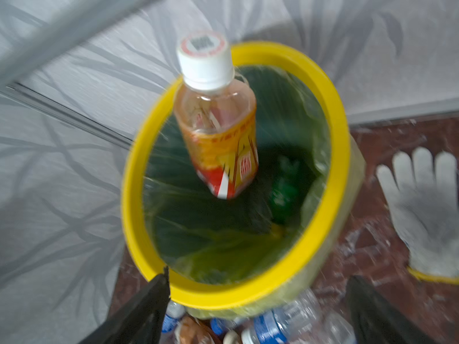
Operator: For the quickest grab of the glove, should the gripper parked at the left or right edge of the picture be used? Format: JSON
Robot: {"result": "right"}
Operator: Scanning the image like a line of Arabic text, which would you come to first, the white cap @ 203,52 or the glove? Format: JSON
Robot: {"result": "the glove"}
